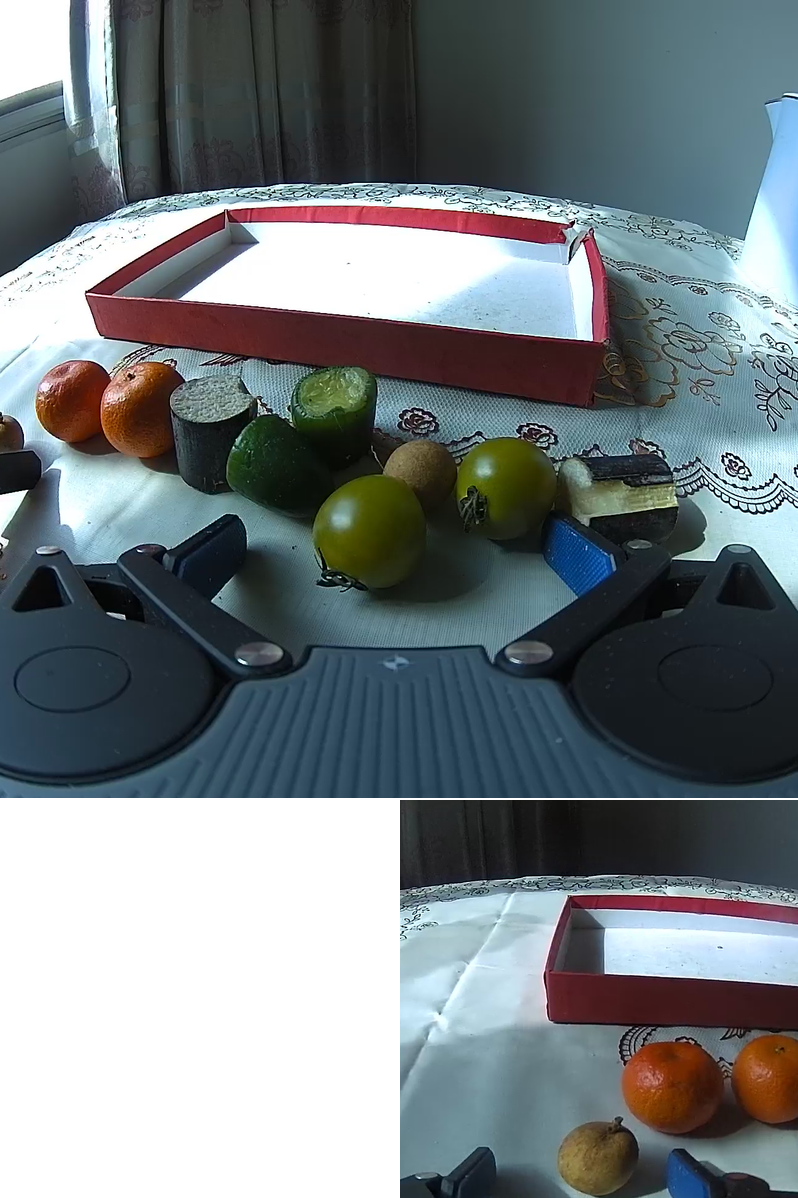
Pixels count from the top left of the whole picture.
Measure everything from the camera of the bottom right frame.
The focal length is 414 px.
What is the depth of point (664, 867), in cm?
118.4
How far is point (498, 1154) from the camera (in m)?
0.172
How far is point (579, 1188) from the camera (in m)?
0.148
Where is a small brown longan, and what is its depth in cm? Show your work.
Pixel: (599, 1158)
Endpoints: (561, 1178), (635, 1138)
Span in pixels = √((635 − 561)² + (1178 − 1138)²) = 84 px
Real span ≈ 3.1 cm
Depth = focal length × real span ÷ span in pixels = 414 × 3.1 ÷ 84 = 15.3 cm
